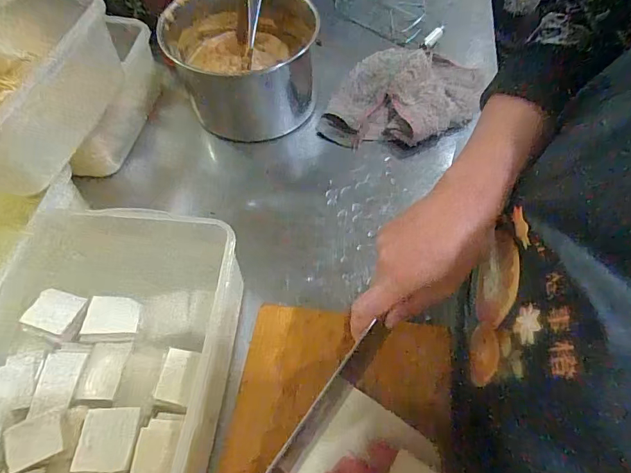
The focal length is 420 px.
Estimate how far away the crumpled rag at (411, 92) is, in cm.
60.1
